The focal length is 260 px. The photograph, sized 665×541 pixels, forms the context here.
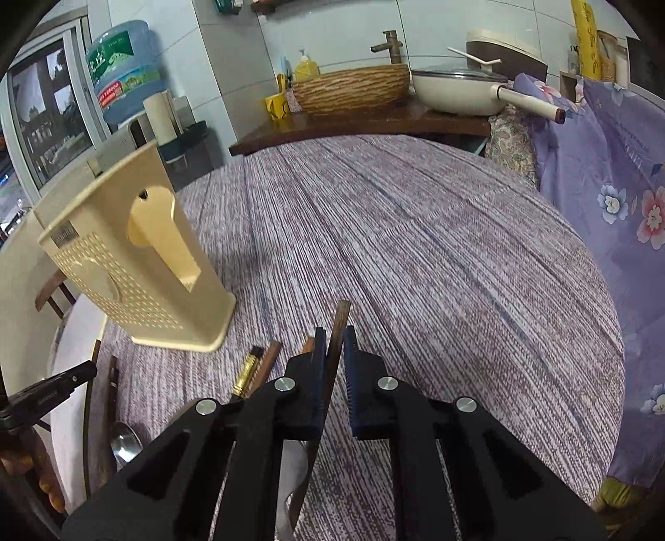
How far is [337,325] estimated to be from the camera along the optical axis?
0.134 m

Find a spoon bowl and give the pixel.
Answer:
[125, 441]

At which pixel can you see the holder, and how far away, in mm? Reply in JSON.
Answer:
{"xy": [137, 275], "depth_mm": 121}

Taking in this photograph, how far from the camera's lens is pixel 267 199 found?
35.1 cm

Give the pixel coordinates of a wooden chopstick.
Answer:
[340,323]

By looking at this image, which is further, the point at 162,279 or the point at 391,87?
the point at 391,87

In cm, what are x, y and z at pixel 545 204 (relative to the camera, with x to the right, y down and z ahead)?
(26.5, -8.0, 22.9)

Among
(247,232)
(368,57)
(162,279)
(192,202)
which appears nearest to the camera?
(162,279)

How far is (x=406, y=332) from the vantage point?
16.9 cm

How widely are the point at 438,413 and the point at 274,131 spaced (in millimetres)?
833

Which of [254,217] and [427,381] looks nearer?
[427,381]

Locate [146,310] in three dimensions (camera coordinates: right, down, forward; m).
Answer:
(-0.141, 0.031, 0.154)

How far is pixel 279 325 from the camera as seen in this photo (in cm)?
19.5

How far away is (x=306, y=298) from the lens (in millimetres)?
209

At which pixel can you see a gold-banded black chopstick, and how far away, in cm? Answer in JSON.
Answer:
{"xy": [245, 371], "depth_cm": 16.4}

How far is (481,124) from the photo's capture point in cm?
48.5

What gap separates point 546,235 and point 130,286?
0.368m

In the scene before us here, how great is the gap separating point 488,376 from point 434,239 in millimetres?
136

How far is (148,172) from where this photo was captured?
118mm

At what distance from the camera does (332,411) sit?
139 mm

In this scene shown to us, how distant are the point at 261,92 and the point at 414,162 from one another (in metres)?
0.852
